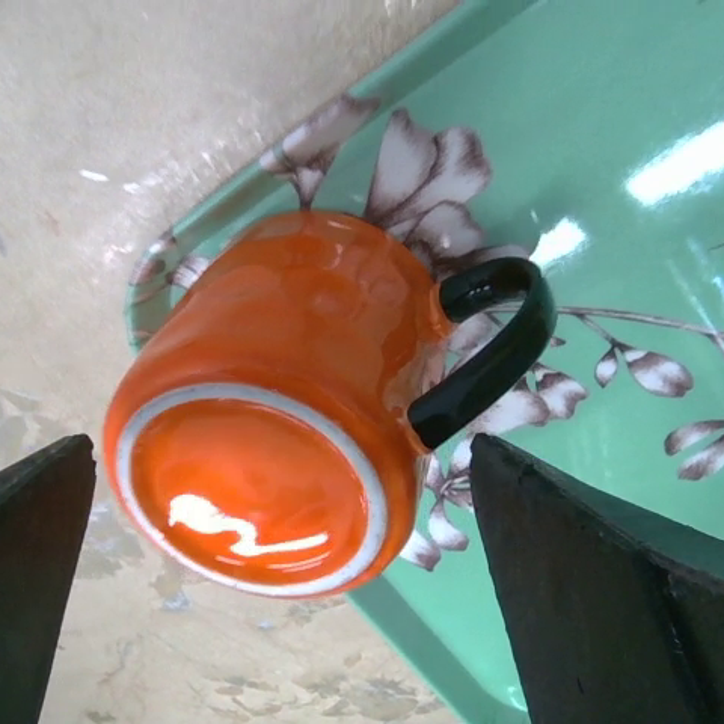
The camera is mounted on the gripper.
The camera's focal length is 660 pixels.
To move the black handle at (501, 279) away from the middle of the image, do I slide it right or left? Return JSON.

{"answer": "right"}

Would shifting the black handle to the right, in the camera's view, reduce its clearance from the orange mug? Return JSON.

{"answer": "no"}

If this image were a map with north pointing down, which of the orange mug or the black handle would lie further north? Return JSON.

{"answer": "the orange mug"}

